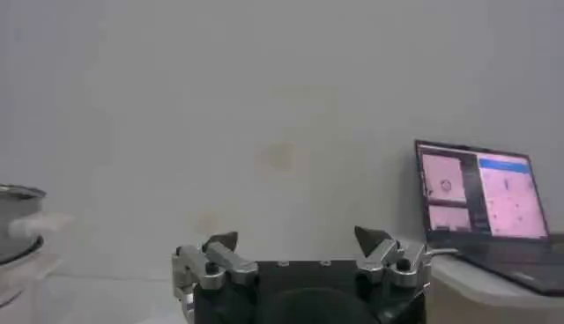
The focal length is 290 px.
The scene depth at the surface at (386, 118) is 75 cm.
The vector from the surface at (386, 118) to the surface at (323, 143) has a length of 18 cm.
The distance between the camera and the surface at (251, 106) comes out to 70 cm.
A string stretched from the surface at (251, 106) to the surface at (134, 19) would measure 34 cm.
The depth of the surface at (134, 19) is 66 cm.
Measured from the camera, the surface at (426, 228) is 65 cm away.
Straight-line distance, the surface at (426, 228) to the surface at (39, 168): 89 cm.
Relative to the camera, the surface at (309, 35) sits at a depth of 72 cm.
